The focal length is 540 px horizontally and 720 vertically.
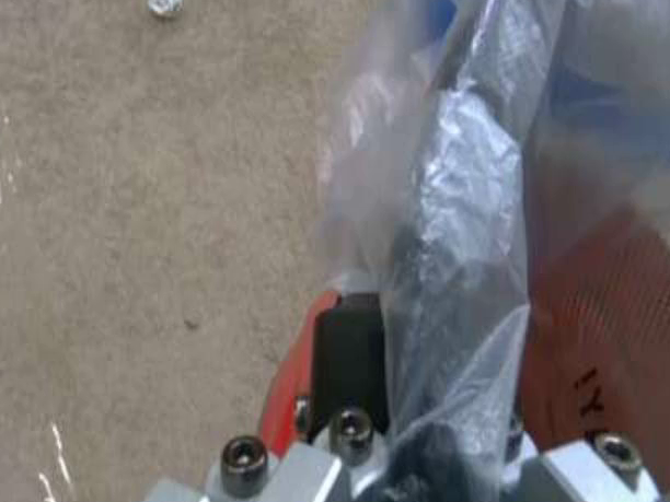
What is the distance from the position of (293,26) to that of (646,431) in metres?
0.477

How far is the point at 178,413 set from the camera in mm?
438

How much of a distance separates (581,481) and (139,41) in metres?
0.544

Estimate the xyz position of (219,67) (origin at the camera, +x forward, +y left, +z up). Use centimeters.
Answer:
(55.2, 11.6, 13.8)

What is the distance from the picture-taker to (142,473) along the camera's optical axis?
416 millimetres

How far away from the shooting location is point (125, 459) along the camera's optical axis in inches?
16.39

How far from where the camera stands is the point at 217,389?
45.2 cm

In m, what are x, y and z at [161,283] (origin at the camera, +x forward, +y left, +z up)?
(0.468, 0.151, -0.022)

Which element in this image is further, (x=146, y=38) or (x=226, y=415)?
(x=146, y=38)

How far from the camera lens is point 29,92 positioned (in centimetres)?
49.1

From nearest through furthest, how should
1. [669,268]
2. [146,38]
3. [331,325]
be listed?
[331,325], [669,268], [146,38]

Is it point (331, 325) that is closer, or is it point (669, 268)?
point (331, 325)

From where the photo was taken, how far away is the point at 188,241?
0.487m

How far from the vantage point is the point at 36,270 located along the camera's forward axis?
1.455ft

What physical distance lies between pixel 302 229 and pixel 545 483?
0.446m

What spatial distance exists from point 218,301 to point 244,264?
3.6 centimetres

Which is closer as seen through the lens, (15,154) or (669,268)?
(669,268)

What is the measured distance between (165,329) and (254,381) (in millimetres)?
82

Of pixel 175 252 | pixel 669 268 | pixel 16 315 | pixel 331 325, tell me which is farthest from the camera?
pixel 175 252

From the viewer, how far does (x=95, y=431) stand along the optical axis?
0.417 m

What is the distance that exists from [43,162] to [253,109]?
195mm

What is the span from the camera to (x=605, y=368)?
0.226m

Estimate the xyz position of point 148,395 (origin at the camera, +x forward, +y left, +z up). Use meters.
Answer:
(0.436, 0.153, -0.090)
